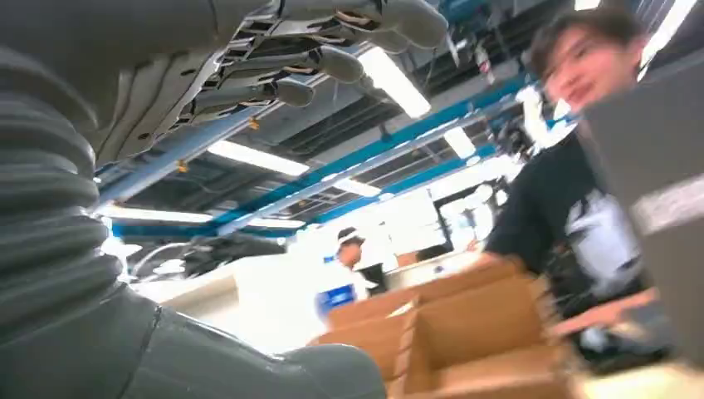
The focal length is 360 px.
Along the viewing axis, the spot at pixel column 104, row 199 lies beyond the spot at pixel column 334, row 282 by 126.8 inches.
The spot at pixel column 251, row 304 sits 21.8 inches from the camera.
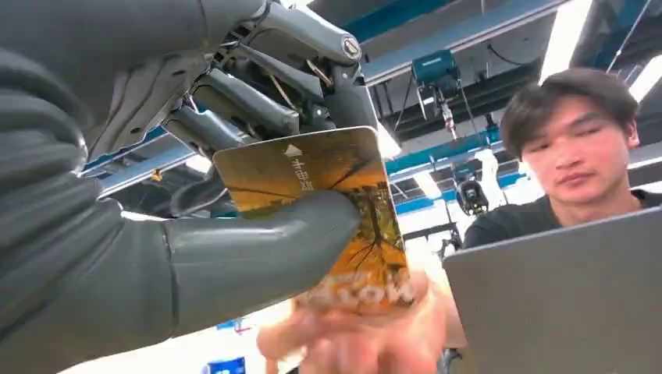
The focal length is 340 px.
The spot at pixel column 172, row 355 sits 20.9 inches from the camera.
